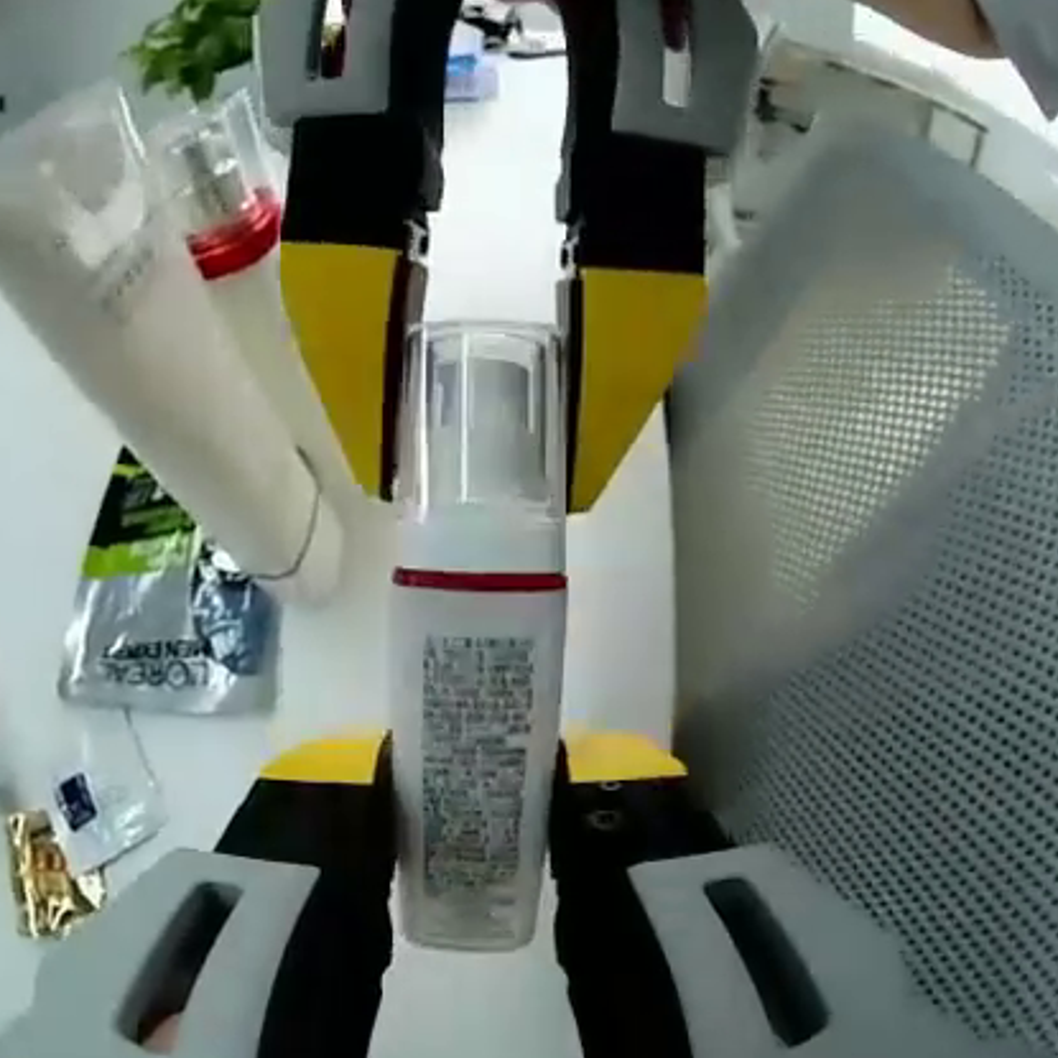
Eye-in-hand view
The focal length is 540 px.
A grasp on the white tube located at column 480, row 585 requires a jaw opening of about 0.027 m.
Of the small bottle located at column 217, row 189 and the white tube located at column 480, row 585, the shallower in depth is the white tube.
